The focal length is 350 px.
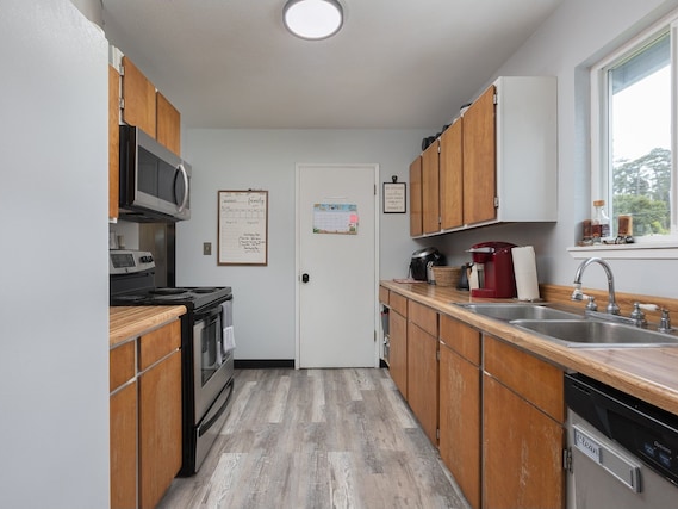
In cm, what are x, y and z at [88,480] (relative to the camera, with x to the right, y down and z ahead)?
(-52, 47, 71)

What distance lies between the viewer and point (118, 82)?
159cm

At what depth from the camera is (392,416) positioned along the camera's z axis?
8.25ft

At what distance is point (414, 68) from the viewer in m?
2.43

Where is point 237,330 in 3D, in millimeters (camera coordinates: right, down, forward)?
(-1028, 770, 3551)

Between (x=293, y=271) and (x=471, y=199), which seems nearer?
(x=471, y=199)

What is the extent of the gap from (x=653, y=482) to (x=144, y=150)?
2080 millimetres

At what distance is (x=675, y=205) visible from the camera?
1.38 meters

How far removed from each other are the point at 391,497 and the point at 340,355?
194cm

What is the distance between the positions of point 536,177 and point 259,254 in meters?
2.52

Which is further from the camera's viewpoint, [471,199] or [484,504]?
[471,199]

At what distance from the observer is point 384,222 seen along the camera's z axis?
3654mm

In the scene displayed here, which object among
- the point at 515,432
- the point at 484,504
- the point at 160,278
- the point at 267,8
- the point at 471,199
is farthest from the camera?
the point at 160,278

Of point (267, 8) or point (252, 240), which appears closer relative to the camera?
point (267, 8)

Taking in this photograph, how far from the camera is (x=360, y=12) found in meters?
1.84

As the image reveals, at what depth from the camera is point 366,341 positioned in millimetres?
3596

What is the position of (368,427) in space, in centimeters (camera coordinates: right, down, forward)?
(19, 114, 234)

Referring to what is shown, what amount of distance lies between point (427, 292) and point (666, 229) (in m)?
1.30

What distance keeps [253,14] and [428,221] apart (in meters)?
1.95

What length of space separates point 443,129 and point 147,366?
2.66 metres

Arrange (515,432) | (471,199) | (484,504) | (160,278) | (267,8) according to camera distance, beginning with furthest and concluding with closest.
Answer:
(160,278) > (471,199) > (267,8) > (484,504) > (515,432)

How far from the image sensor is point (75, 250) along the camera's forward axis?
0.67 metres

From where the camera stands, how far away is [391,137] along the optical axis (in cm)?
365
